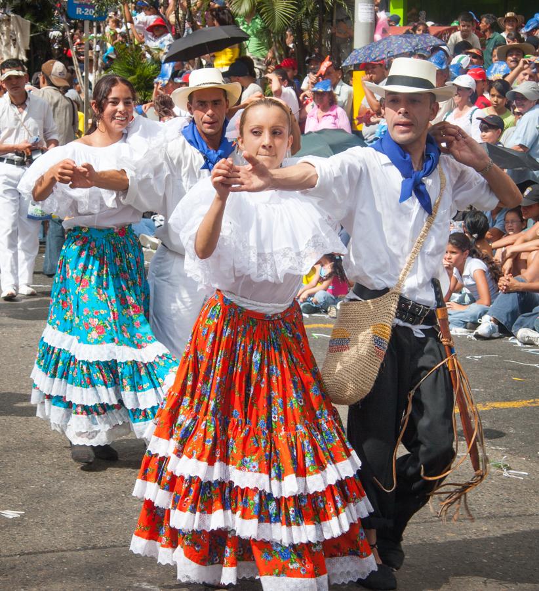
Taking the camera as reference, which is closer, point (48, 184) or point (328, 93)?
point (48, 184)

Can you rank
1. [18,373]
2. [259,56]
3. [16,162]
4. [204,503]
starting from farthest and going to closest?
[259,56] → [16,162] → [18,373] → [204,503]

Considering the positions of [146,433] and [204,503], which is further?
[146,433]

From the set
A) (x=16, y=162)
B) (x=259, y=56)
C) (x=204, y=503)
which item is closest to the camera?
(x=204, y=503)

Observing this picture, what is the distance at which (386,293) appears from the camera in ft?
12.7

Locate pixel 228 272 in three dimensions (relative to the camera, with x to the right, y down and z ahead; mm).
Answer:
(-153, -87, 3607)

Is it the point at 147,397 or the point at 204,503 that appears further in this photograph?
the point at 147,397

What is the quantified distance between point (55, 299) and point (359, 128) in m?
8.79

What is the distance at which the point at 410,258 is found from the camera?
12.6ft

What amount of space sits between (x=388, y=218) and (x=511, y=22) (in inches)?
528

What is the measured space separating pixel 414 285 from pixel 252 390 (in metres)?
0.80

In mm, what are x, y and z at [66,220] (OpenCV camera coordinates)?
(-1150, -422, 5461)

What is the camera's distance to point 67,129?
539 inches

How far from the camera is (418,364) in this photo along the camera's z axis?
3.91 metres

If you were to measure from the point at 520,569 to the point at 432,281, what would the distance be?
1.28 meters

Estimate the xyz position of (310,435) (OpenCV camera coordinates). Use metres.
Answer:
(0.15, 0.52, 3.60)

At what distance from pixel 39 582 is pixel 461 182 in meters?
2.41

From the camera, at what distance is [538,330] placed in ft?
29.5

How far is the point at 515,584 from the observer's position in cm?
393

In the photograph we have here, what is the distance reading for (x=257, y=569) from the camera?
3.55 m

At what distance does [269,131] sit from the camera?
3.78m

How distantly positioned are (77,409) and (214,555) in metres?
1.93

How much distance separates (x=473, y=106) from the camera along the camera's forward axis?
39.4 ft
